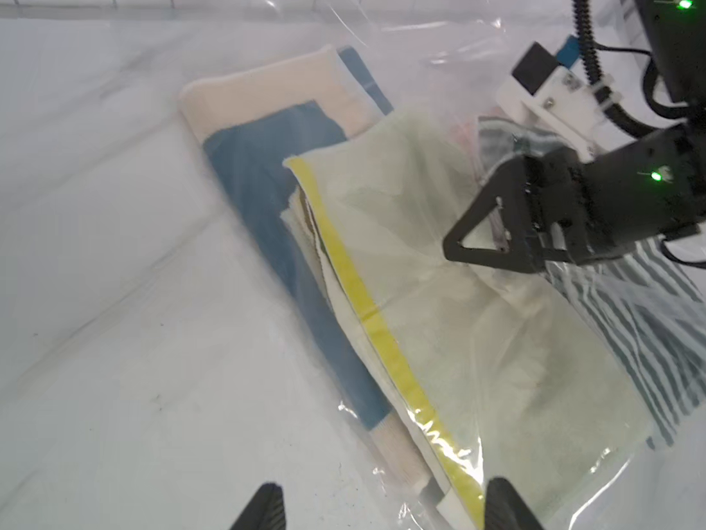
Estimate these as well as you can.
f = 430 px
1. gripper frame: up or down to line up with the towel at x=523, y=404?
down
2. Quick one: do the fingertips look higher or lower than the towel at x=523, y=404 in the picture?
lower
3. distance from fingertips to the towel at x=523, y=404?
about 29.5 centimetres
